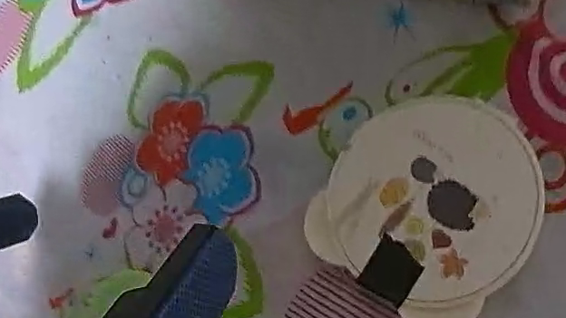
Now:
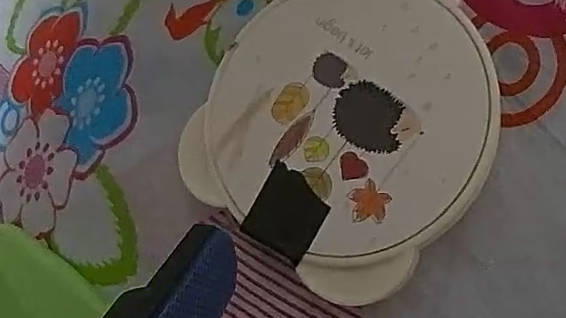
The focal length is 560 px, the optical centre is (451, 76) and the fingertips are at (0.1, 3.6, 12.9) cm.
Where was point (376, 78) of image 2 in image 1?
[458, 177]
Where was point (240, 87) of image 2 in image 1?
[354, 178]
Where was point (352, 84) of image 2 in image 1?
[440, 181]
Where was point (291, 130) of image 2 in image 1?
[395, 211]
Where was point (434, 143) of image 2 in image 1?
[498, 223]
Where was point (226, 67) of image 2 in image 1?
[342, 163]
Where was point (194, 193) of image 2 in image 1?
[318, 255]
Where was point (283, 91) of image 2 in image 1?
[388, 183]
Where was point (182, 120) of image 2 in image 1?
[305, 199]
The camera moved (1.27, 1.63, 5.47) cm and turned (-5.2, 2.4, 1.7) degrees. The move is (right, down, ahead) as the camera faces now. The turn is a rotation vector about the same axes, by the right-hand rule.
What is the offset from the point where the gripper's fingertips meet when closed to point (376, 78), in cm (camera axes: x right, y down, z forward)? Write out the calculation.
Same point in image 1: (458, 177)
Lens distortion: small
Corrected for the turn = (458, 177) rotated by (5.2, -2.4, -1.7) degrees = (437, 125)
Parallax in x = 437 - 376 = 61 px
Pixels from centre = 437 - 451 = -14 px
Depth = (focal length * move right - pixels from centre * move ahead) / parallax = (560 * 1.27 - (-14) * 5.47) / 61 = (711.2 - (-76.58)) / 61 = 787.78 / 61 = 12.9 cm
Right of the camera = (x - centre x) * depth / focal length = (376 - 451) * 12.9 / 560 = -1.7 cm
Down from the camera = (y - centre y) * depth / focal length = (78 - 76) * 12.9 / 560 = 0.0 cm
Offset = (right, down, depth) - fingertips = (-1.7, 0.0, 12.9) - (0.1, 3.6, 12.9) = (-1.8, -3.6, 0.0) cm
Between the fingers? no
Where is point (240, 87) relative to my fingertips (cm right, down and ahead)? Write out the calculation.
Same point in image 1: (354, 178)
Lens distortion: too large to triangulate
Estimated depth: about 13.4 cm
Right of the camera: about -5.3 cm
Down from the camera: about 0.3 cm
Offset = (right, down, depth) - fingertips = (-5.3, 0.3, 13.4) - (0.1, 3.6, 12.9) = (-5.4, -3.3, 0.5) cm
Between the fingers? no
